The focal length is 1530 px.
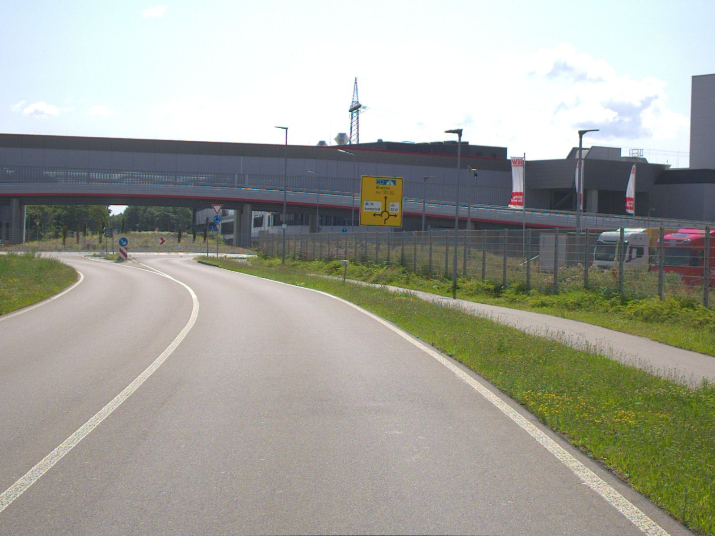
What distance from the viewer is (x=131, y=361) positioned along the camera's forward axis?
1895 cm

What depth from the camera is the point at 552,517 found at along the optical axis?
8.57 metres

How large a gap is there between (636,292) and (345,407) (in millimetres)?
22617

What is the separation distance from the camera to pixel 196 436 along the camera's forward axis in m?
11.9

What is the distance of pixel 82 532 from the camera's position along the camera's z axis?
26.9 feet

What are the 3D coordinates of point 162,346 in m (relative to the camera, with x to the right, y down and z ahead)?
(-2.75, 1.10, 21.64)

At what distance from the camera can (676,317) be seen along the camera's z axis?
99.9 ft

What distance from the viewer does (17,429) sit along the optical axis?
40.6ft

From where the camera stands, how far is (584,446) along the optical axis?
38.4 feet

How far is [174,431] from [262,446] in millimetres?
1139

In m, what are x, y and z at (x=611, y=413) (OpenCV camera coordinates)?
(2.32, 1.32, 13.98)

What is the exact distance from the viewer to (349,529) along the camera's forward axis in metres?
8.20

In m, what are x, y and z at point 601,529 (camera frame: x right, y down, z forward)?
(1.32, 1.40, 8.25)

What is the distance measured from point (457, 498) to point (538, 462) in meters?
1.60

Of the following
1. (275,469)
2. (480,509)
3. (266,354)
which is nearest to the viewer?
(480,509)

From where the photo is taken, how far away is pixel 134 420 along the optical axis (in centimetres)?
1304

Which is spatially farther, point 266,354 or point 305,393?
point 266,354

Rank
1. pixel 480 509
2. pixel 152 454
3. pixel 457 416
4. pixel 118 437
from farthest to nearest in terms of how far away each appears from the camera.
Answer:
pixel 457 416 > pixel 118 437 > pixel 152 454 > pixel 480 509

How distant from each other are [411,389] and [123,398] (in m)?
3.01

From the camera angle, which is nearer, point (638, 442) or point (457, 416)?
point (638, 442)

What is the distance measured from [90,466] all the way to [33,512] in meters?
1.76

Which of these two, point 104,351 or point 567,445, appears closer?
point 567,445

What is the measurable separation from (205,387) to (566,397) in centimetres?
378
